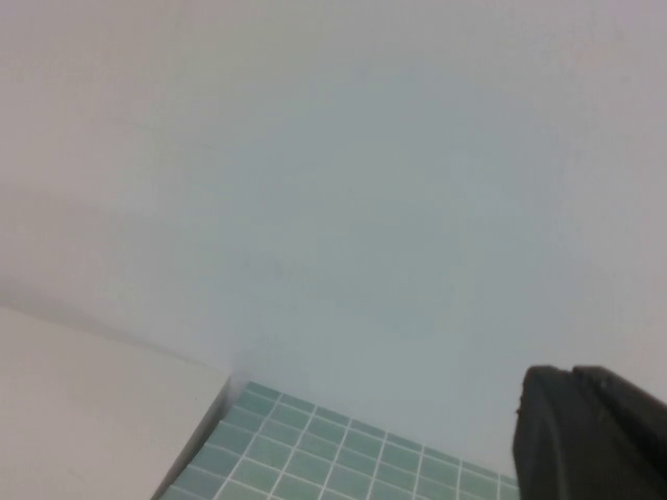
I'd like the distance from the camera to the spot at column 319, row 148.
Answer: Roughly 66.7 cm from the viewpoint.
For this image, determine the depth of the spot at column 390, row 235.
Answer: Roughly 68.3 cm from the viewpoint.
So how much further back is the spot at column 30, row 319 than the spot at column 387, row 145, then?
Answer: Something like 24.4 cm.
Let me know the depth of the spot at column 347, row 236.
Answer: Close to 69.9 cm.
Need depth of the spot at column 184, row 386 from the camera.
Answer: Roughly 79.1 cm.
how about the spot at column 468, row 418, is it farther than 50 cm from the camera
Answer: yes
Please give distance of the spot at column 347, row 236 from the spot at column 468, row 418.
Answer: Somewhere around 25.8 cm.
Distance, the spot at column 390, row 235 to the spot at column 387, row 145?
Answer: They're about 9.9 cm apart.
